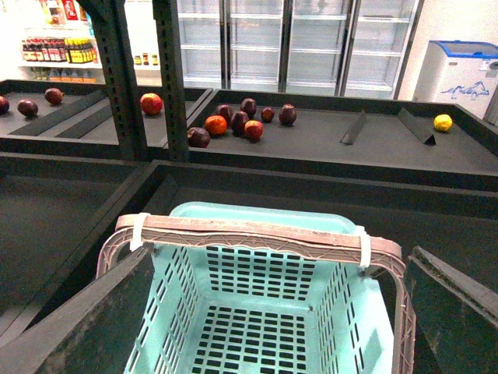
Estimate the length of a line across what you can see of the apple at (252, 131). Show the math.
Actual size ~ 7.5 cm
Edges: (250, 139), (256, 120)
Size in pixels = sqrt((256 - 250)**2 + (139 - 120)**2) = 20 px
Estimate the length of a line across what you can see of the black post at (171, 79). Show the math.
Actual size ~ 5.5 cm
Edges: (161, 81), (182, 79)
Size in pixels = sqrt((182 - 161)**2 + (81 - 79)**2) = 21 px
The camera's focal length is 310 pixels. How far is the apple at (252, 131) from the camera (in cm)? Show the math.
Depth = focal length * actual size / size in pixels = 310 * 7.5 / 20 = 116.2 cm
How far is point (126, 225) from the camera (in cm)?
30.1
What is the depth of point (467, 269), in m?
0.666
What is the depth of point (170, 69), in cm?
75.8
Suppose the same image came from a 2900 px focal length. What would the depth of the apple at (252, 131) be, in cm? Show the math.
Depth = focal length * actual size / size in pixels = 2900 * 7.5 / 20 = 1087.5 cm
